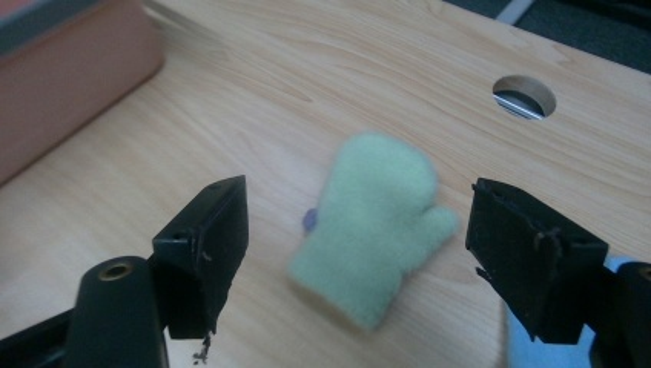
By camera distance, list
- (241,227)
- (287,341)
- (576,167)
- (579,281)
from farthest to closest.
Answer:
1. (576,167)
2. (287,341)
3. (241,227)
4. (579,281)

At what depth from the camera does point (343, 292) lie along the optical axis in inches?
7.01

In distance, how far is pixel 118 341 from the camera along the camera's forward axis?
50 millimetres

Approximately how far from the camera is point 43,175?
9.32 inches

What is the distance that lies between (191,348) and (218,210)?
13.7 centimetres

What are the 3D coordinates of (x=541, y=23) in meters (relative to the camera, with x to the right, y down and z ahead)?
(0.844, -0.625, 1.292)

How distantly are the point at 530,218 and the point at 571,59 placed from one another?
0.31 meters

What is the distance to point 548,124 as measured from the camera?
0.26 metres

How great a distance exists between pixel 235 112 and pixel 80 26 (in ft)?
0.37

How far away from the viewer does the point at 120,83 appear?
0.867 feet

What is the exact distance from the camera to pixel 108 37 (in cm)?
23.6

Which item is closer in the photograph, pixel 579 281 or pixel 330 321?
pixel 579 281

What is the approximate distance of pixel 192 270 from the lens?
7.0cm

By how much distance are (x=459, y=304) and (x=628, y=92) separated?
24.2cm

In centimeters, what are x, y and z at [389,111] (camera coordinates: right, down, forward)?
(5.1, -5.8, 26.6)

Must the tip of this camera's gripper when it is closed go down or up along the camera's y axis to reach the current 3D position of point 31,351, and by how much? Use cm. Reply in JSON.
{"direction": "down", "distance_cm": 2.3}

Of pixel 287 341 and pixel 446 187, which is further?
pixel 446 187

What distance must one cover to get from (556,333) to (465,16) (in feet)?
1.12

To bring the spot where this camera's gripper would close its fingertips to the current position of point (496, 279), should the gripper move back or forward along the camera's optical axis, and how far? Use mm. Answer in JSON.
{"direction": "back", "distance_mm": 28}

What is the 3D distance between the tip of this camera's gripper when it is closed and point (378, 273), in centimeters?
8.3

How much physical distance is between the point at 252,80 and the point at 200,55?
0.197ft

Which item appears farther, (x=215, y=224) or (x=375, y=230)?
(x=375, y=230)

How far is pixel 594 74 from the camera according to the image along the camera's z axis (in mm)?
286

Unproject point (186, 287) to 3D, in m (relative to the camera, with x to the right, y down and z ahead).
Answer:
(-0.030, 0.022, 0.071)

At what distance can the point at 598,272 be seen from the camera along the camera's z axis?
0.06m

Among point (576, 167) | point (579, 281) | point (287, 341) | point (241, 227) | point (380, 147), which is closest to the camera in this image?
point (579, 281)

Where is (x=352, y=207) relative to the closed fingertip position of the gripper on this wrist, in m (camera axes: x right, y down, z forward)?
(0.008, 0.008, 0.089)
